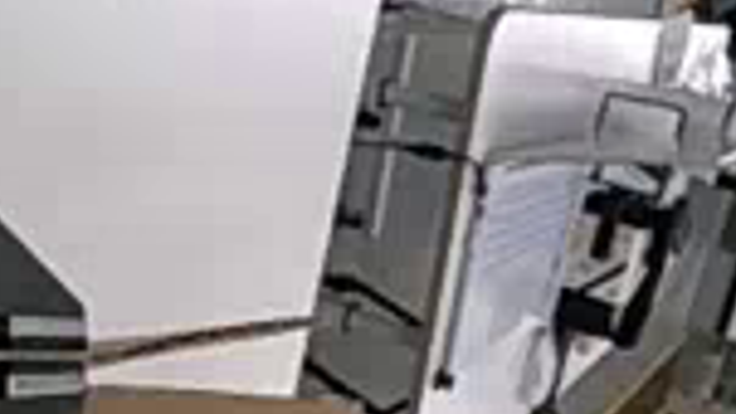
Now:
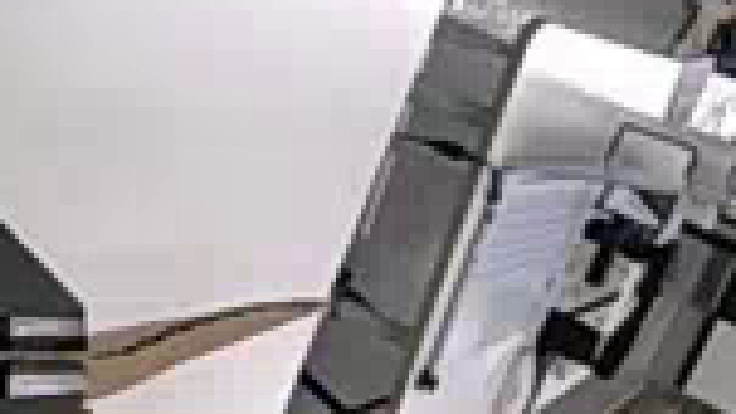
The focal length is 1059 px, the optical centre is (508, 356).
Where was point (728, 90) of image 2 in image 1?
[715, 38]
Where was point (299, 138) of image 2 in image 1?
[246, 191]
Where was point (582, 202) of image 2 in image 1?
[576, 179]
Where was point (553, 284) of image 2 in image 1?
[559, 264]
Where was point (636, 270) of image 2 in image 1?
[640, 238]
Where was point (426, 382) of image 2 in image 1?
[443, 382]
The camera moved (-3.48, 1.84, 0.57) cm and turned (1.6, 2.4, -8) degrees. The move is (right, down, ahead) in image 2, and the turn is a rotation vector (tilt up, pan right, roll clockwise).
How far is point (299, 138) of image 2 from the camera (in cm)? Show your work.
In image 1: (246, 191)
Lens distortion: small
With the camera's turn undone = (246, 191) rotated by (-1.6, -2.4, 8) degrees = (224, 181)
Disparity in x = 224 - 299 = -75 px
Pixels from centre = 224 - 508 = -284 px
Depth = (focal length * move right - pixels from centre * move ahead) / disparity = (1059 * (-3.48) - (-284) * 0.57) / (-75) = (-3685.32 - (-161.88)) / (-75) = -3523.44 / (-75) = 47.0 cm
